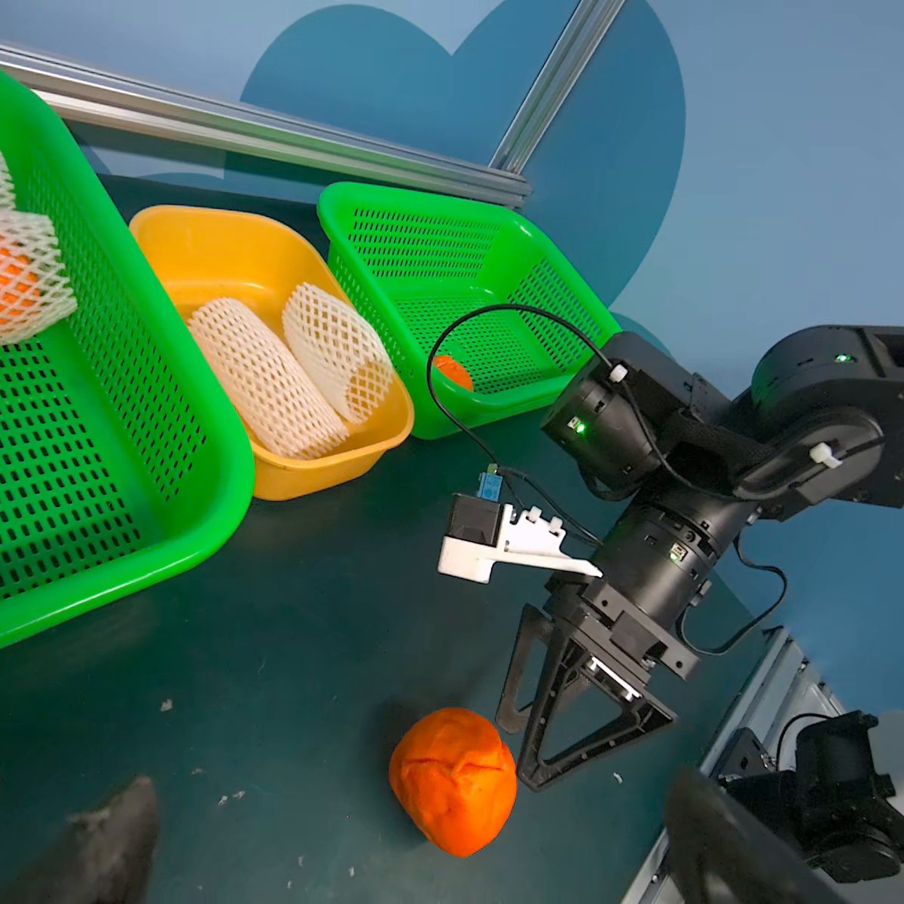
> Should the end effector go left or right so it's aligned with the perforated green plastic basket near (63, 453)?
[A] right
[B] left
[B]
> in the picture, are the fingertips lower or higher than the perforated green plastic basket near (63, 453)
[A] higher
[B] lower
[B]
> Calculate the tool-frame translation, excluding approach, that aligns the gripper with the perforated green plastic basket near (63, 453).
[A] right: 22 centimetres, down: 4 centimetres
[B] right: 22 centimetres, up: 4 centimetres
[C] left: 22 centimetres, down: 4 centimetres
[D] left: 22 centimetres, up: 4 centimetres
[C]
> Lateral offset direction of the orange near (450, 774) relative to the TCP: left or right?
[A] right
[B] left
[A]
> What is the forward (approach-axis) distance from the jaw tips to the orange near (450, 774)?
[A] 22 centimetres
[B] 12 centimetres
[B]
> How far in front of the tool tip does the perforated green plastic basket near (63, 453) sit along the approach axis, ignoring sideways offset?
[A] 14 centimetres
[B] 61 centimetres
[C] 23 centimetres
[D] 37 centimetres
[C]
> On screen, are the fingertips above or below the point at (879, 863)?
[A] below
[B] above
[B]
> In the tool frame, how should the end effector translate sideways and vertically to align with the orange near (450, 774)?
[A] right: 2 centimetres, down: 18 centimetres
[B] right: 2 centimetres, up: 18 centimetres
[A]
